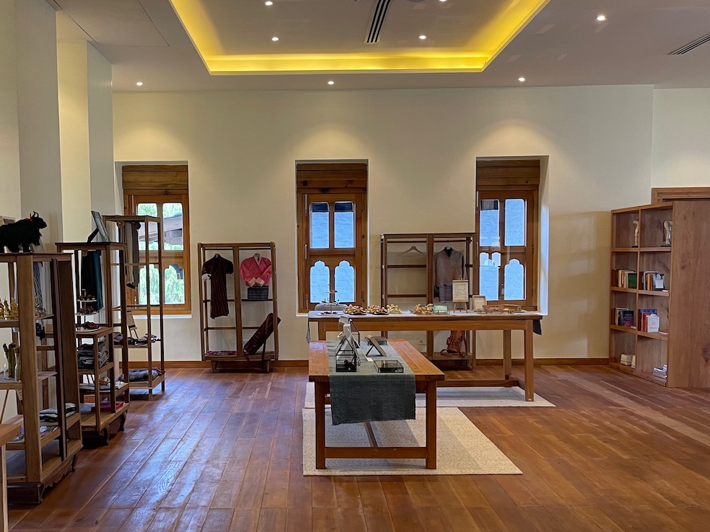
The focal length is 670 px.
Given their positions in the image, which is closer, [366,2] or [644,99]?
[366,2]

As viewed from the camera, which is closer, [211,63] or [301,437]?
[301,437]

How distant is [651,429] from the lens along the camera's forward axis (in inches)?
222

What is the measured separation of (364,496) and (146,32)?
4649 mm

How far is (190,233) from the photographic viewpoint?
8811 millimetres

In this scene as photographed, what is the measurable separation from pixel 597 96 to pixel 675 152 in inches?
51.3

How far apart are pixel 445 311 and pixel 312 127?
10.9 feet

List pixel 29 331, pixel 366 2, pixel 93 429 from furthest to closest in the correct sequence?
pixel 366 2
pixel 93 429
pixel 29 331

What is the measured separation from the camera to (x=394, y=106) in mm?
8856

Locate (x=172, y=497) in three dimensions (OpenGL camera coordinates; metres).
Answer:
(-1.10, -1.40, -3.90)

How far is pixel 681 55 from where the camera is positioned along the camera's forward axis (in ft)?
25.1

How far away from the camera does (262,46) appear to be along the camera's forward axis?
770cm

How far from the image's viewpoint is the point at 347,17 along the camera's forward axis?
6758 millimetres

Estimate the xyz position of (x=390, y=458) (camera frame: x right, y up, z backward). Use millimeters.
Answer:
(246, -1353, -4639)

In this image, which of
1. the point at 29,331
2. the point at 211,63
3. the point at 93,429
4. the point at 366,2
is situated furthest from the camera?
the point at 211,63

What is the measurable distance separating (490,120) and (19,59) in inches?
233

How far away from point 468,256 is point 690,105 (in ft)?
11.5

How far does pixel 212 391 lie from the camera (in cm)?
721

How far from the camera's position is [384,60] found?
27.4 ft

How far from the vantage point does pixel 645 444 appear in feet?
16.9

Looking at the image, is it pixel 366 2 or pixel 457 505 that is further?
pixel 366 2

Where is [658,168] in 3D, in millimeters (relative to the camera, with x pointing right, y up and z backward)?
(3960, 1267, -9228)

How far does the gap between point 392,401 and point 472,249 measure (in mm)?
4874
